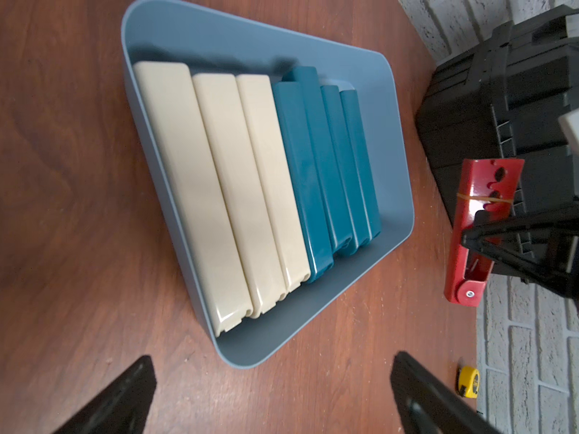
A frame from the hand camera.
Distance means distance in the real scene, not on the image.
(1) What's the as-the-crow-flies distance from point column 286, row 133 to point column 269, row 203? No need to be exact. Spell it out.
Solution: Five centimetres
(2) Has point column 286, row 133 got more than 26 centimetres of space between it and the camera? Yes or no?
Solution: No
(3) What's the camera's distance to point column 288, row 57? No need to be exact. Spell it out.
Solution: Twenty centimetres
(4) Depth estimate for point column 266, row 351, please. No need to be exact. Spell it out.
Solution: Fourteen centimetres
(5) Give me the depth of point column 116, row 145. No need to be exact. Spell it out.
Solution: Thirteen centimetres
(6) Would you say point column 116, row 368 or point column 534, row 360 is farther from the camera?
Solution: Point column 534, row 360
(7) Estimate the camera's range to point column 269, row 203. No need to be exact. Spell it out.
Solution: Sixteen centimetres
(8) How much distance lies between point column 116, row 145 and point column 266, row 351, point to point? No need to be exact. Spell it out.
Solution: Fourteen centimetres
